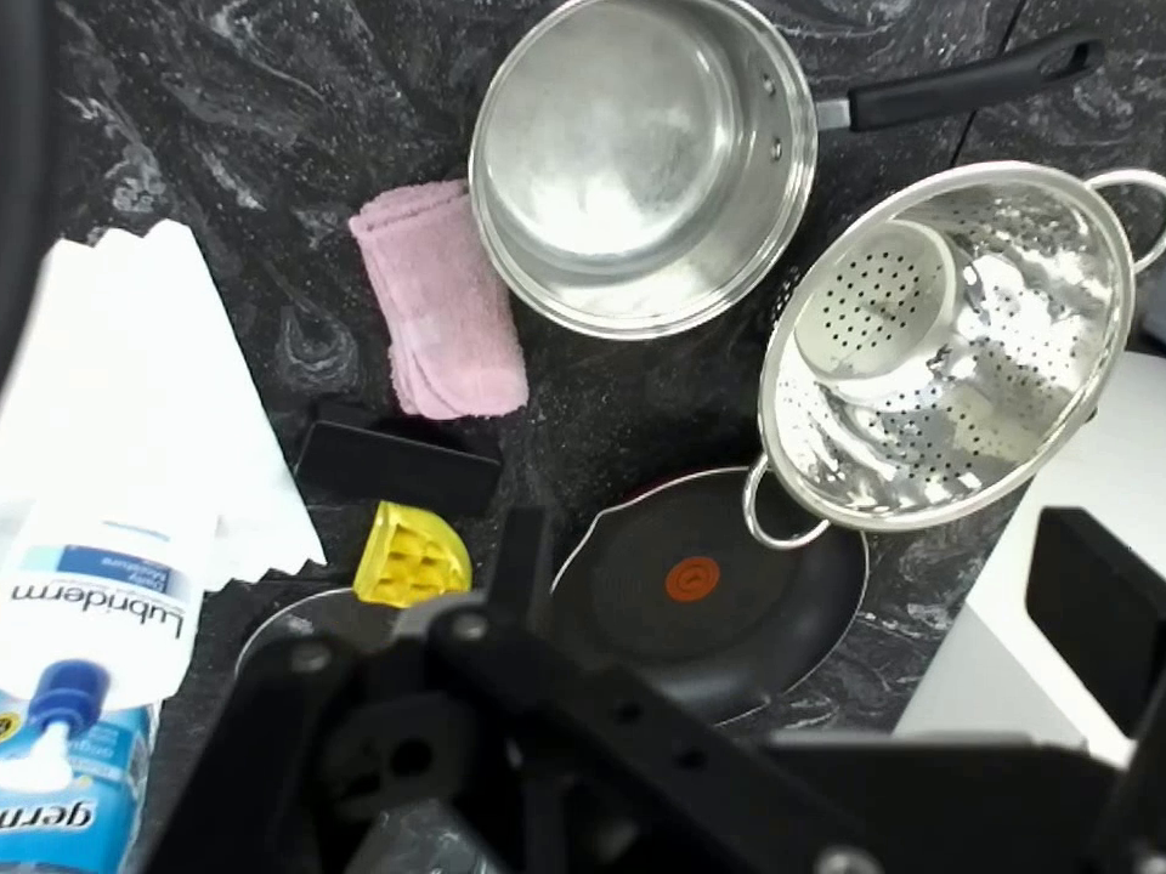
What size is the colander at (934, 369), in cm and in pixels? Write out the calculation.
Physical size ≈ 24.2 cm
Edges: (862, 530), (1028, 164)
Apparent size = √((1028 − 862)² + (530 − 164)²) = 402 px
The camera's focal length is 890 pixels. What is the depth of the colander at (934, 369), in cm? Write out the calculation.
Depth = focal length × physical size ÷ apparent size = 890 × 24.2 ÷ 402 = 53.6 cm
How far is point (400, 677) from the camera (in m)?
0.113
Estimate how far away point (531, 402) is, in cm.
60.3
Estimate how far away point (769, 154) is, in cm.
48.6
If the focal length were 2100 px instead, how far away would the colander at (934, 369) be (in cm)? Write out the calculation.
Depth = focal length × physical size ÷ apparent size = 2100 × 24.2 ÷ 402 = 126.4 cm
